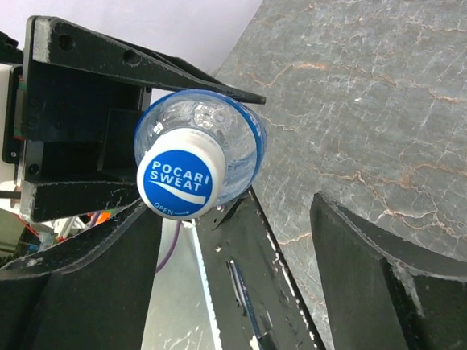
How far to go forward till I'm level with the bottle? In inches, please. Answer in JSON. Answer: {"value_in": 0.4}
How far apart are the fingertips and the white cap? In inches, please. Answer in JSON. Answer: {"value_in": 1.5}
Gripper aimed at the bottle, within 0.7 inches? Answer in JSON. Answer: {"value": false}
